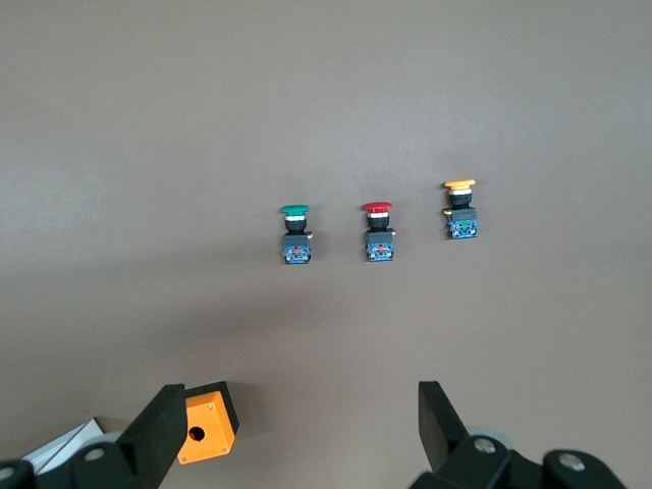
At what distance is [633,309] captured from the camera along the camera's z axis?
56.0cm

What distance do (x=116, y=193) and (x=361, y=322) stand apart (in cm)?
38.9

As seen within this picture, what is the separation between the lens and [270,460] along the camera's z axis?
60.2cm

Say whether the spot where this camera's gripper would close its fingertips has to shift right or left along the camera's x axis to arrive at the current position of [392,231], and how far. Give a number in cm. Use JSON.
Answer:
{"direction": "right", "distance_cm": 9.6}

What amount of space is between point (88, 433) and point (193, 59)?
1.782ft

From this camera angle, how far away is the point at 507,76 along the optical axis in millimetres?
516

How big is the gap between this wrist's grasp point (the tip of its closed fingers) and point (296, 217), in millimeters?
374

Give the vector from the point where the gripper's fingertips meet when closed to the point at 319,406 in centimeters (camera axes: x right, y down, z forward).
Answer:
(-0.3, 18.1, 42.5)

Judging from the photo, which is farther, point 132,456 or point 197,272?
point 197,272

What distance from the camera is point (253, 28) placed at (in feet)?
1.67

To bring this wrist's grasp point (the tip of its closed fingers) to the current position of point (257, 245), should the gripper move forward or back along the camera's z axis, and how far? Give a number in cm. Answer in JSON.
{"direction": "forward", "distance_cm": 39.0}

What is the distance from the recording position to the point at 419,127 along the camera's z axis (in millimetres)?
527

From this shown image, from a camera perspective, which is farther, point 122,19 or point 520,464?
point 122,19

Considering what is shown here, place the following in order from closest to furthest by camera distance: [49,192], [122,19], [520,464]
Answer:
[520,464], [122,19], [49,192]

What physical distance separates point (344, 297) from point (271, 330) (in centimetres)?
11.7

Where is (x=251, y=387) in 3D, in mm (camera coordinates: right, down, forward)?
(-115, 211, 585)

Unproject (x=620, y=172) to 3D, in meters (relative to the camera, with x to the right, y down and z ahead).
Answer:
(0.399, -0.100, 0.532)

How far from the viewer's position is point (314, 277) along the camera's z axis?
560mm

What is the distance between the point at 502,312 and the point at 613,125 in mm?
291

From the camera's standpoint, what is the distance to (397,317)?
1.860ft

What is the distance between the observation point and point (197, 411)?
0.52 metres

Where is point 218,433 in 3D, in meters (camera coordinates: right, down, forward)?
(-0.148, 0.253, 0.528)

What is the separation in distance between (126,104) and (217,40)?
14.9cm

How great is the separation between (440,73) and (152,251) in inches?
18.22

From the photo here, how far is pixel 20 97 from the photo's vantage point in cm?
52.7

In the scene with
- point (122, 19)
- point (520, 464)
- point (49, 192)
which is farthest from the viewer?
point (49, 192)

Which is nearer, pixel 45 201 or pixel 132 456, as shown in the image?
pixel 132 456
